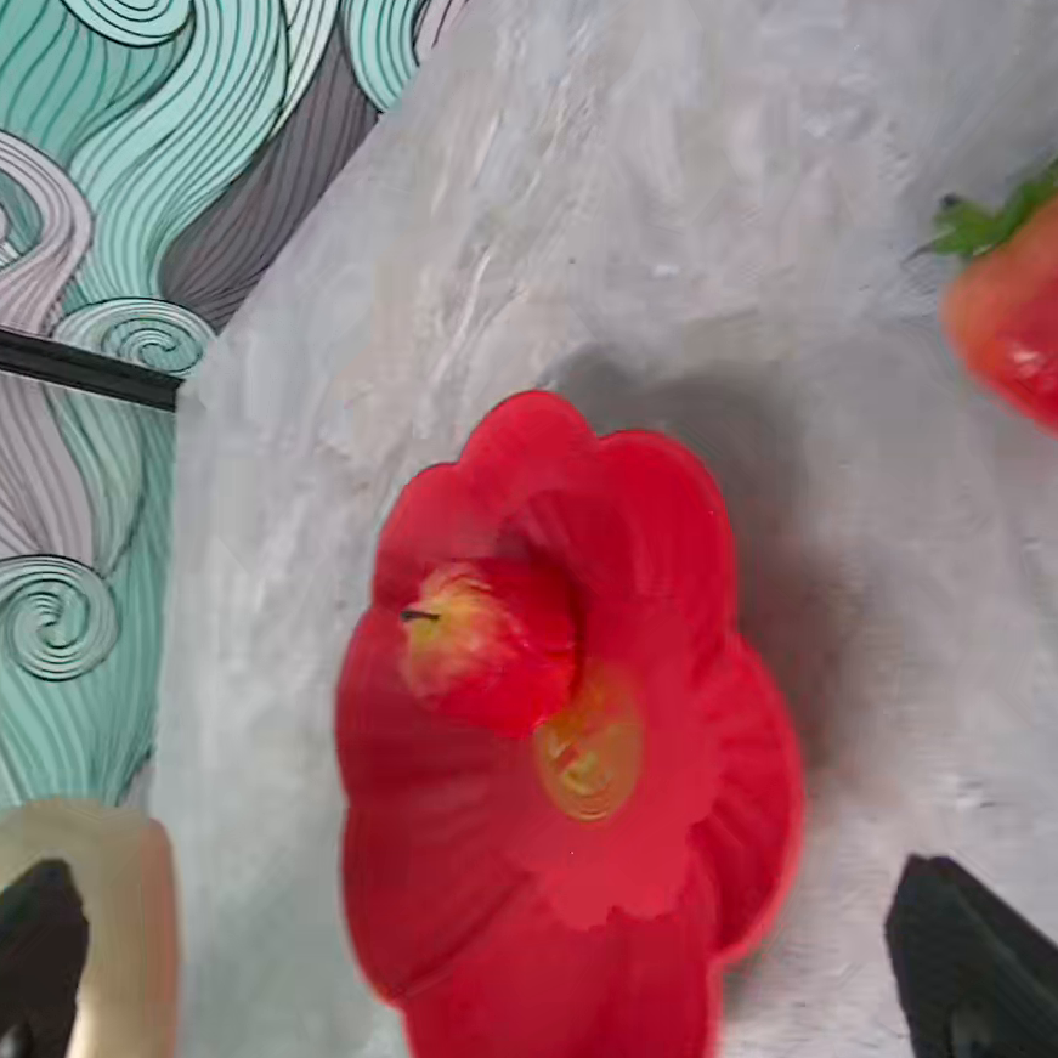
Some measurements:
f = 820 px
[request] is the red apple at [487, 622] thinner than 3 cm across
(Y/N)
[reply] N
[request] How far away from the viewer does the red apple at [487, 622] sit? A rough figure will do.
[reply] Its depth is about 32 cm.
